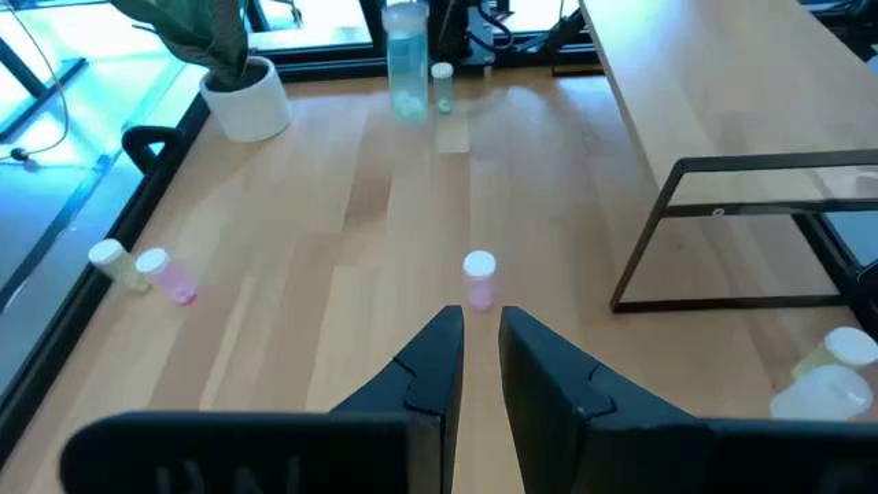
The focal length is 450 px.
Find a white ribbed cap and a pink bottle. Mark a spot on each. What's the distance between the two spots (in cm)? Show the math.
White ribbed cap: at (107, 249), depth ≈ 41.7 cm
Pink bottle: at (162, 269), depth ≈ 40.5 cm
Offset in the image plane ≈ 6.3 cm
Depth offset = 41.7 - 40.5 = 1.2 cm
Straight-line distance = √(offset in the image plane² + depth offset²) = √(6.3² + 1.2²) = 6.4 cm
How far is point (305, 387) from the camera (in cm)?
38.0
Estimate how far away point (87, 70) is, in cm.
271.2
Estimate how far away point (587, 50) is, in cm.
64.7
